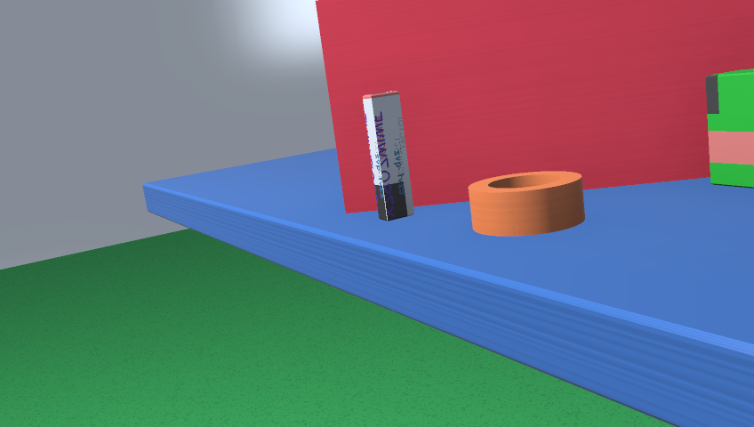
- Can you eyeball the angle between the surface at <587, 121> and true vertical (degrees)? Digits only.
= 0
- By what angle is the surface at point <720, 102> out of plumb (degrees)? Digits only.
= 0
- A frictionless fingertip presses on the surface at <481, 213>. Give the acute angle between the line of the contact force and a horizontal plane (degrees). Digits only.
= 0
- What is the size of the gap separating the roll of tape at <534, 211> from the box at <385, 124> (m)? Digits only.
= 0.05
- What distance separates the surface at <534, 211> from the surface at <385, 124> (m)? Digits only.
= 0.10
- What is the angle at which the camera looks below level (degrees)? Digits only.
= 10
